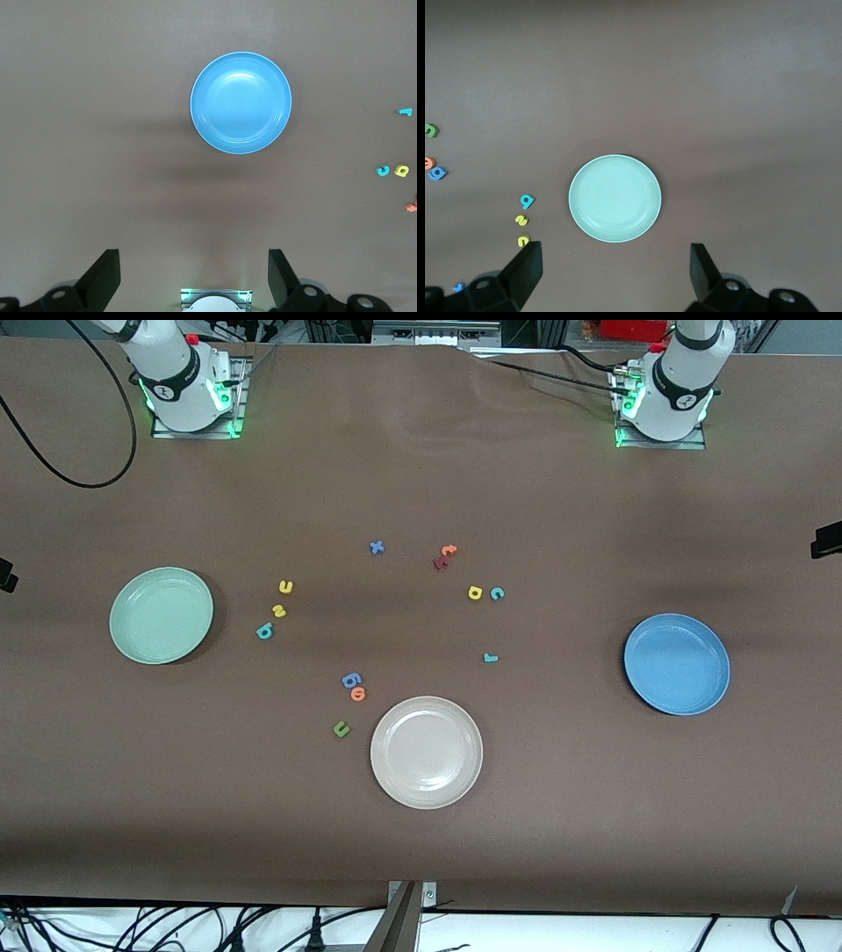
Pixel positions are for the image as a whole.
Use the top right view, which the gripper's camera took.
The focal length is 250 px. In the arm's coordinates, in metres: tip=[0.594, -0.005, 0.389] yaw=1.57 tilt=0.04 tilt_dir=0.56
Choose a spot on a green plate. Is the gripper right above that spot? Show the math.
Green plate: pixel (614, 198)
Going straight down, the gripper lands at: (624, 159)
Offset right in the image ≈ -0.023 m
Offset up in the image ≈ -0.088 m
Image right, in the arm's axes = (cos(yaw), sin(yaw)) = (cos(1.57), sin(1.57)) = (0.001, 1.000)
Image up, in the arm's axes = (-sin(yaw), cos(yaw)) = (-1.000, 0.001)
Move = offset right · image right + offset up · image up = -0.023 · (0.001, 1.000) + (-0.088) · (-1.000, 0.001) = (0.088, -0.023) m
Target = tip + move = (0.594, -0.005) + (0.088, -0.023) = (0.682, -0.028) m
Length of the move = √(0.088² + (-0.023)²) = 0.091 m
Lined up (within 0.02 m)? 0.091 ≥ 0.02, so no
